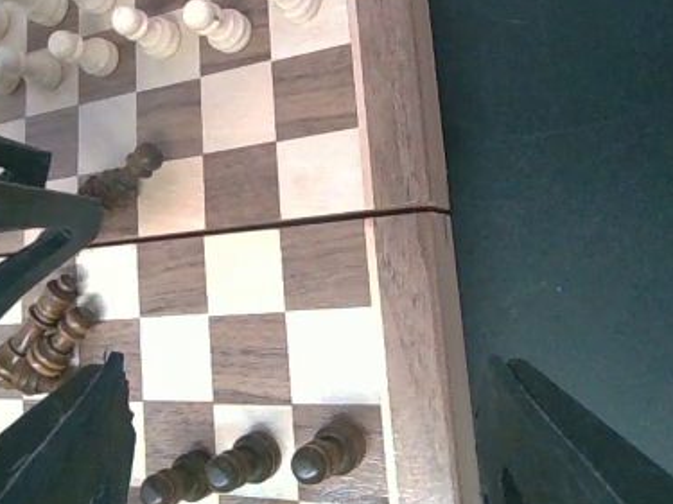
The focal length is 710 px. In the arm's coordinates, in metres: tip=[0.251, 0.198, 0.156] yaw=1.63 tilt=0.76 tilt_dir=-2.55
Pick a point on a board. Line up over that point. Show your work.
Board: pixel (277, 286)
Spot straight below the gripper: (503, 334)
Gap right in the image ≈ -0.069 m
Gap up in the image ≈ 0.015 m
Image right, in the arm's axes = (cos(yaw), sin(yaw)) = (cos(1.63), sin(1.63)) = (-0.059, 0.998)
Image up, in the arm's axes = (-sin(yaw), cos(yaw)) = (-0.998, -0.059)
Move = gap right * image right + gap up * image up = -0.069 * (-0.059, 0.998) + 0.015 * (-0.998, -0.059) = (-0.011, -0.070) m
New position = tip + move = (0.251, 0.198) + (-0.011, -0.070) = (0.240, 0.128) m
Length of the move = sqrt((-0.011)^2 + (-0.070)^2) = 0.071 m
Lined up already (within 0.02 m)? 0.071 >= 0.02, so no
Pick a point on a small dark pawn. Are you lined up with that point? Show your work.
Small dark pawn: pixel (252, 458)
Spot straight below the gripper: (503, 334)
Gap right in the image ≈ -0.072 m
Gap up in the image ≈ -0.038 m
Image right, in the arm's axes = (cos(yaw), sin(yaw)) = (cos(1.63), sin(1.63)) = (-0.059, 0.998)
Image up, in the arm's axes = (-sin(yaw), cos(yaw)) = (-0.998, -0.059)
Move = gap right * image right + gap up * image up = -0.072 * (-0.059, 0.998) + (-0.038) * (-0.998, -0.059) = (0.042, -0.070) m
New position = tip + move = (0.251, 0.198) + (0.042, -0.070) = (0.293, 0.128) m
Length of the move = sqrt(0.042^2 + (-0.070)^2) = 0.082 m
Lined up (within 0.02 m)? 0.082 >= 0.02, so no
